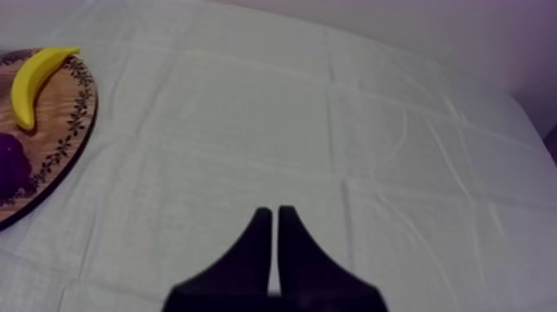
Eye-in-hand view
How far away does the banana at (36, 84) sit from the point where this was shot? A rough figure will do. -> 0.32 metres
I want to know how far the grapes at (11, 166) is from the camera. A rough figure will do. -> 0.23 metres
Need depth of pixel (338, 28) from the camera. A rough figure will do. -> 0.62 metres
